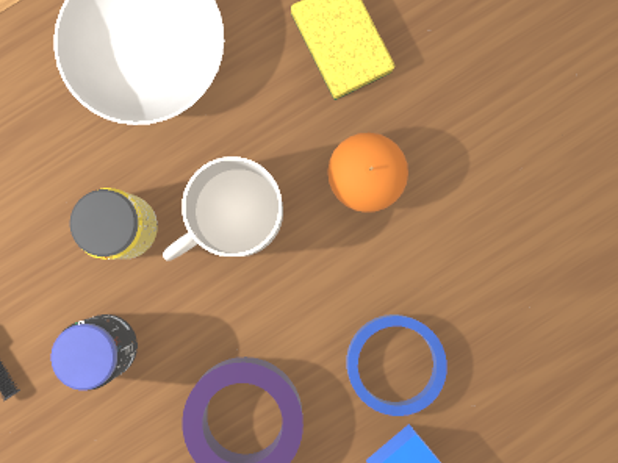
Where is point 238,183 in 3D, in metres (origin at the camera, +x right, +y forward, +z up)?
(-0.071, 0.952, 0.048)

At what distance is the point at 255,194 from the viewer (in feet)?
3.124

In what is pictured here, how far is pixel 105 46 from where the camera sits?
95.1 centimetres

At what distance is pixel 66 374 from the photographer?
2.744 ft

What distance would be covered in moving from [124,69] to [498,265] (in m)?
0.427

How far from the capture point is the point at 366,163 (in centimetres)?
88.8

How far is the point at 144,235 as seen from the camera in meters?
0.877

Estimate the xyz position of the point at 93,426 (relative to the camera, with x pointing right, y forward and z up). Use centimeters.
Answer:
(-21.7, 94.8, -19.5)

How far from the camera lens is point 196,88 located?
0.927 meters

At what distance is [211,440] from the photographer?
36.67 inches

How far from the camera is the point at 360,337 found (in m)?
0.931

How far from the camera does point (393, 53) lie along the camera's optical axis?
0.962 m

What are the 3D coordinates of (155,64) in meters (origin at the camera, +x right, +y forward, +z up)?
(-0.158, 0.954, 0.171)
